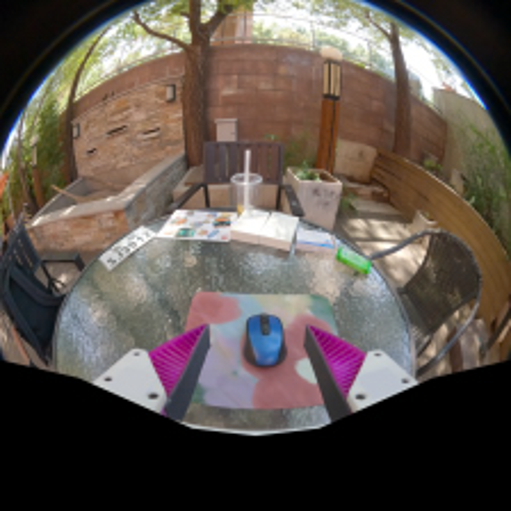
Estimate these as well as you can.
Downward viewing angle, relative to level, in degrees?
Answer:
About 41 degrees.
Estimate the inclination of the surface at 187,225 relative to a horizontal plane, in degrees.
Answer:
About 2 degrees.
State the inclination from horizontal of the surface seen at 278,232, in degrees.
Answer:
About 1 degree.
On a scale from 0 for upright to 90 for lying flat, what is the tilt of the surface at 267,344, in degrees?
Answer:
About 86 degrees.
